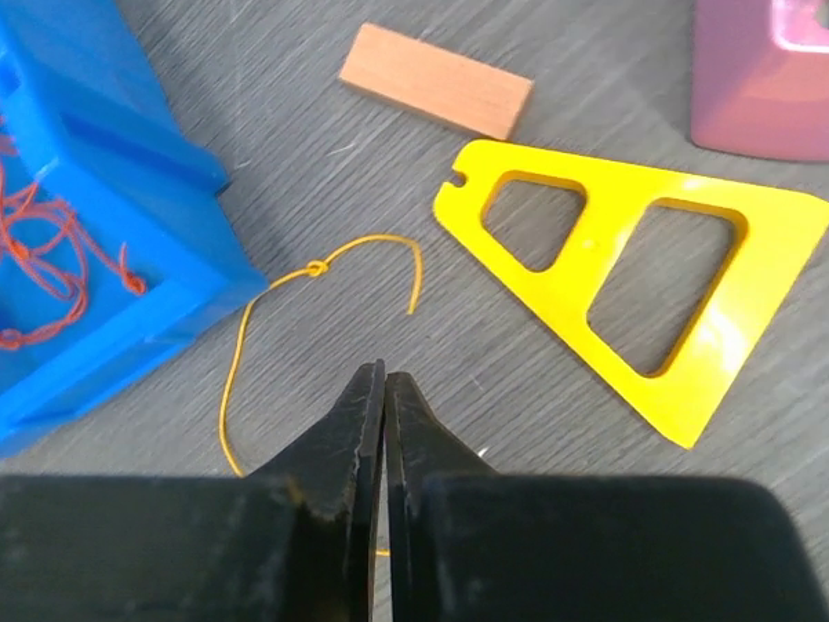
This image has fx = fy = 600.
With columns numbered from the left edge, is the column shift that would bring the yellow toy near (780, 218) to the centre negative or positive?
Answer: negative
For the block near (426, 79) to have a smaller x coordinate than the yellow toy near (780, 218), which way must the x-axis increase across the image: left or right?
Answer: right
